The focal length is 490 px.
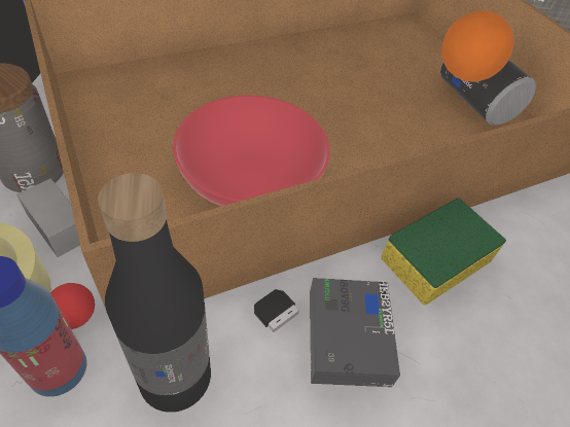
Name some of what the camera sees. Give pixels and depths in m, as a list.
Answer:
- sponge (441, 250): 0.470 m
- box (352, 333): 0.419 m
- bowl (249, 148): 0.583 m
- jar (10, 125): 0.449 m

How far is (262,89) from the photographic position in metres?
0.67

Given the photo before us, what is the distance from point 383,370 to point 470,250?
155mm

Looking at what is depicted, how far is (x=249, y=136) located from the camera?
0.59m

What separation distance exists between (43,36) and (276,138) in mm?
321

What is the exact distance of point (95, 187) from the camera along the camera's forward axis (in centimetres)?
53.2

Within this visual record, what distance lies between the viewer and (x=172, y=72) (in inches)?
26.50

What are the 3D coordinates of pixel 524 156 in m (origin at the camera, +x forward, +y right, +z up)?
(0.523, 0.258, 0.061)

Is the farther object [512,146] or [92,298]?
[512,146]

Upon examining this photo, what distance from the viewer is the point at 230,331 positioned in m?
0.44

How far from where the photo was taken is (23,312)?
31.2 centimetres

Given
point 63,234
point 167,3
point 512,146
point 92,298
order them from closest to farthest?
point 92,298 < point 63,234 < point 512,146 < point 167,3

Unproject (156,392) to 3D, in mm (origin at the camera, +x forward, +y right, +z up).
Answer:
(360, -94, -131)

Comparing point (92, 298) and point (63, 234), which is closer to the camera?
point (92, 298)

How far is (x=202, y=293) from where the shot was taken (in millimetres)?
308

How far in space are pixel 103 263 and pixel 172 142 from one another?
10.11 inches

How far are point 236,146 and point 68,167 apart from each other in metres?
0.23

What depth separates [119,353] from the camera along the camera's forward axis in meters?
0.42
